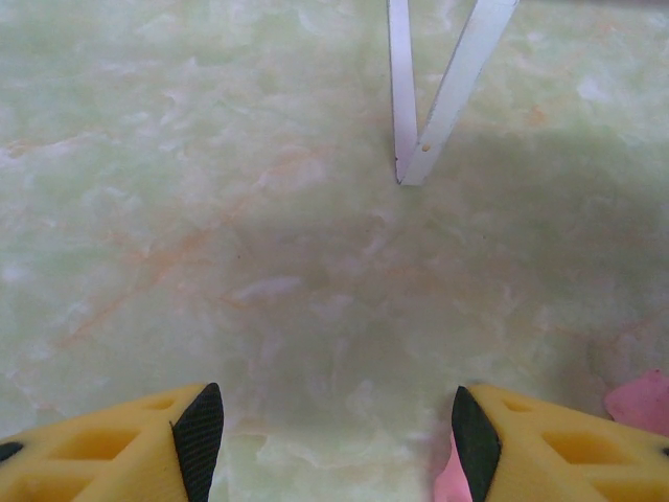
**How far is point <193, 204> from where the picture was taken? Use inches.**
7.6

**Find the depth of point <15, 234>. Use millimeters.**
180

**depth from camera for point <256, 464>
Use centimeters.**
15.9

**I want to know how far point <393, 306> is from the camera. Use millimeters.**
185

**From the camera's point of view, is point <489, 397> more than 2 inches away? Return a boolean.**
true

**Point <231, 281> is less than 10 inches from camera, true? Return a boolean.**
true

